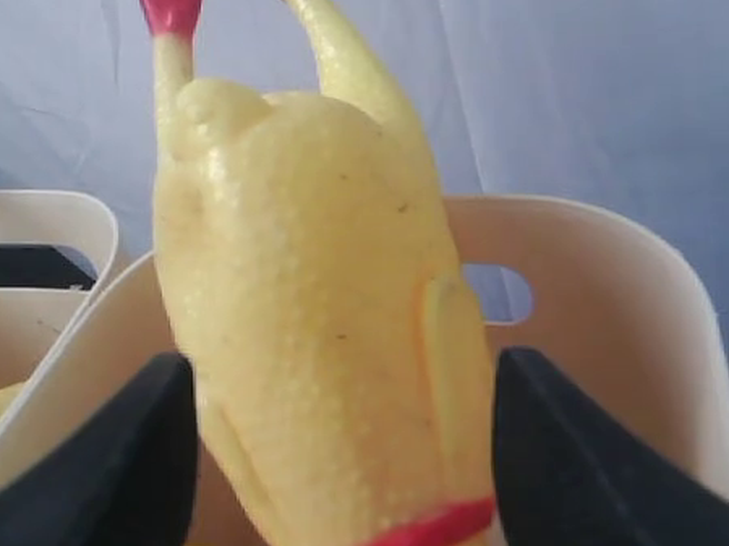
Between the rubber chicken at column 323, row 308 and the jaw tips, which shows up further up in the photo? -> The rubber chicken at column 323, row 308.
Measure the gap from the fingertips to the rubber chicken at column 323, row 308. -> 2.6 in.
